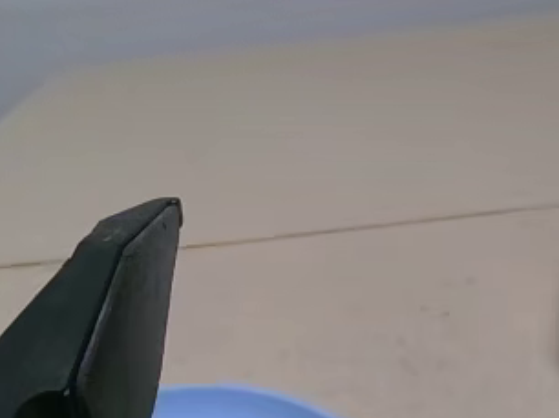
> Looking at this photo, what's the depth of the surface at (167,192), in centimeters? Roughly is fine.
59 cm
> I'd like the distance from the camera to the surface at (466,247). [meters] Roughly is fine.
0.44 m
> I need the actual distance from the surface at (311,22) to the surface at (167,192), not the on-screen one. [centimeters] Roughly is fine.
98 cm
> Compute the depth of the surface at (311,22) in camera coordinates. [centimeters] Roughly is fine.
148 cm
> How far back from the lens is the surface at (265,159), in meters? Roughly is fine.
0.63 m
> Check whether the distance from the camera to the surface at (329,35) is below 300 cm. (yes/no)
yes
